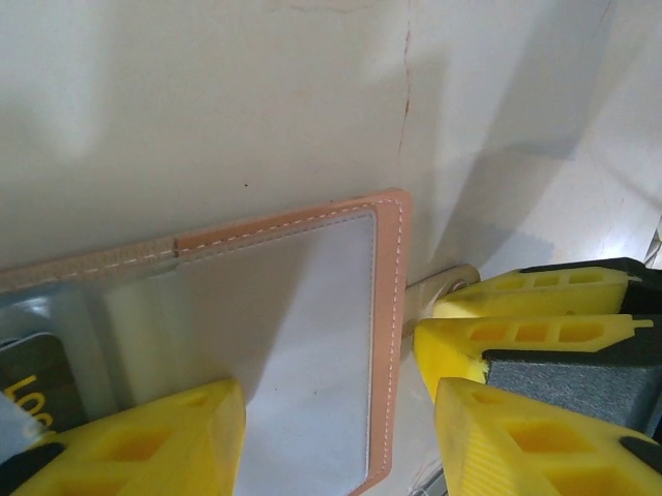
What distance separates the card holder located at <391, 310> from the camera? Roughly 0.127 meters
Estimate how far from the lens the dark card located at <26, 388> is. Roughly 0.065 meters
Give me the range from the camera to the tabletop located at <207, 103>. Roughly 0.072 meters
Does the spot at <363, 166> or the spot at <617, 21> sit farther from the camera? The spot at <617, 21>
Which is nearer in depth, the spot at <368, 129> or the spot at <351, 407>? The spot at <368, 129>
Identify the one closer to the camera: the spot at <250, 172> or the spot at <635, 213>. The spot at <250, 172>
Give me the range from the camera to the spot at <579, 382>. Roughly 0.092 meters
